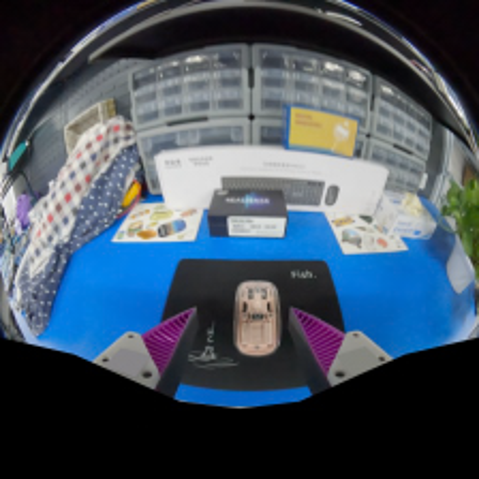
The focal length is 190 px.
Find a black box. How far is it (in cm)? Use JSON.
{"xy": [246, 212], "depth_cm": 33.5}
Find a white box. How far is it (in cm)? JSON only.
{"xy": [308, 182], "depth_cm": 37.1}
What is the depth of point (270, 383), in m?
0.169
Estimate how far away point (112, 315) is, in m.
0.234
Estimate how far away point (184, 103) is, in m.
0.324
